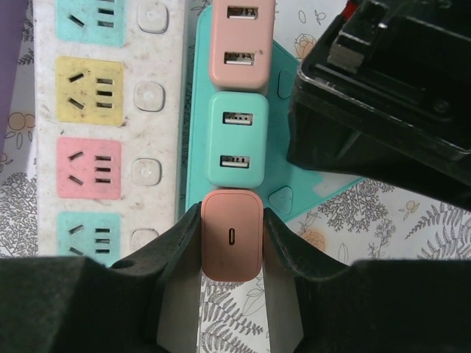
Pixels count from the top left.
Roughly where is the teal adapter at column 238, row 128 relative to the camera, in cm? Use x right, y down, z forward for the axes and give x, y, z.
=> 0.0, -2.0, 12.2
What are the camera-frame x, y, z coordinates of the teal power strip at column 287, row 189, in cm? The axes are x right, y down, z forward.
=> 2.9, 0.8, 16.5
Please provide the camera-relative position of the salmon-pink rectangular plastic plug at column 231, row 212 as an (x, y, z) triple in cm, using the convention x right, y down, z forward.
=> -0.2, 1.6, 12.5
